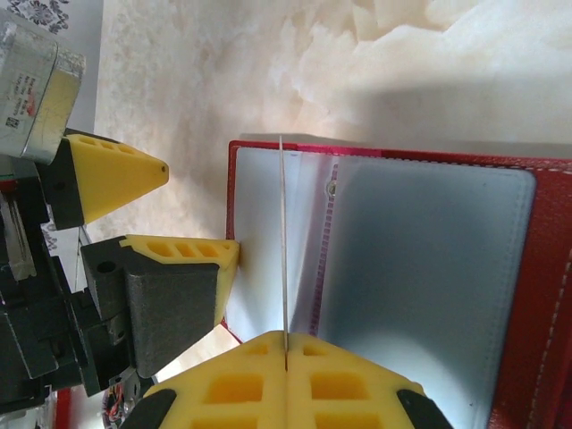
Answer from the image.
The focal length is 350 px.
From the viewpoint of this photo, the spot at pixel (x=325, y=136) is 14.3 centimetres away.
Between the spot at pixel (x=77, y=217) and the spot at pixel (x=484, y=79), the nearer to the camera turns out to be the spot at pixel (x=484, y=79).
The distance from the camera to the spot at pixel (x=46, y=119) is 12.2 centimetres.
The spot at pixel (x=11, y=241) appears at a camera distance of 12.9 centimetres.
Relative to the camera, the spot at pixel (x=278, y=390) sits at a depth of 6.4 centimetres.
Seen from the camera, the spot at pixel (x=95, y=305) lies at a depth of 12.7 centimetres.
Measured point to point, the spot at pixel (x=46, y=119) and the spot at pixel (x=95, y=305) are 6.8 centimetres apart.
